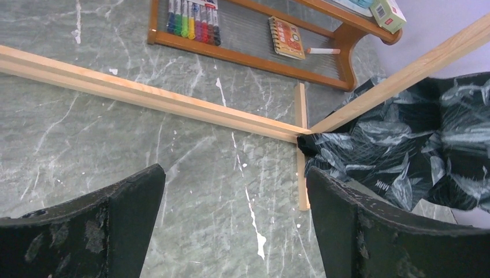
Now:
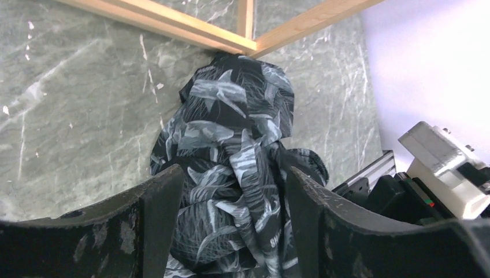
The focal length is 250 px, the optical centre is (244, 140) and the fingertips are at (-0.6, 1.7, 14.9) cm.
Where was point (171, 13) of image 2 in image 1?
[251, 116]
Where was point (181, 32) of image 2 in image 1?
[257, 128]
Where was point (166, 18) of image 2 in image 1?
[247, 119]
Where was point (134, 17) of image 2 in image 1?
[228, 121]
